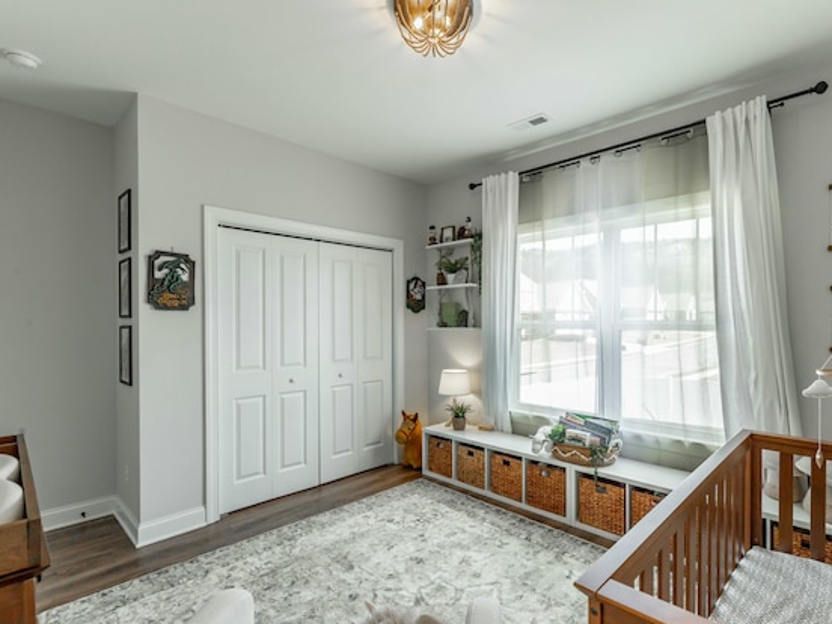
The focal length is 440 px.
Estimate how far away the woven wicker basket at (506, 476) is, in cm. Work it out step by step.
Opposite edges: (506, 454), (506, 498)
Physical size ≈ 32.5 cm
Apparent size = 498 − 454 = 44 px
Depth = focal length × physical size / apparent size = 440 × 32.5 / 44 = 325.0 cm
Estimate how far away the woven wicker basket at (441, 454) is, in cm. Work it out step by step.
Opposite edges: (440, 437), (439, 474)
Physical size ≈ 31.7 cm
Apparent size = √((440 − 439)² + (474 − 437)²) = 37 px
Depth = focal length × physical size / apparent size = 440 × 31.7 / 37 = 377.0 cm
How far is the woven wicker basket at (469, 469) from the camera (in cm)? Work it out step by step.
Opposite edges: (471, 445), (471, 486)
Physical size ≈ 32.2 cm
Apparent size = 486 − 445 = 41 px
Depth = focal length × physical size / apparent size = 440 × 32.2 / 41 = 345.6 cm
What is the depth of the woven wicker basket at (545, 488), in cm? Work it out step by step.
Opposite edges: (545, 463), (545, 511)
Physical size ≈ 33.2 cm
Apparent size = 511 − 463 = 48 px
Depth = focal length × physical size / apparent size = 440 × 33.2 / 48 = 304.3 cm
